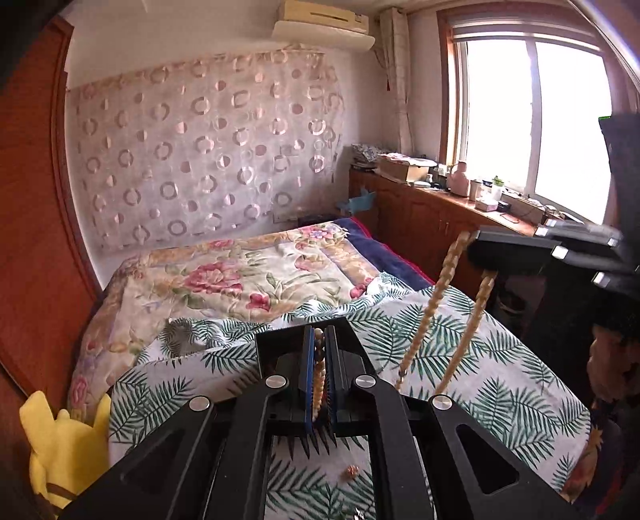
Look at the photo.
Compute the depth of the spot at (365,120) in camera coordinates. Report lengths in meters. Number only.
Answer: 2.00
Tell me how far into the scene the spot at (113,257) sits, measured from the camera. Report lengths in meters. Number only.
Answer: 1.57
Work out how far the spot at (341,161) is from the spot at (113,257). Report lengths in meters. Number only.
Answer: 2.26
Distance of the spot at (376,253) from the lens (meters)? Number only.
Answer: 1.25
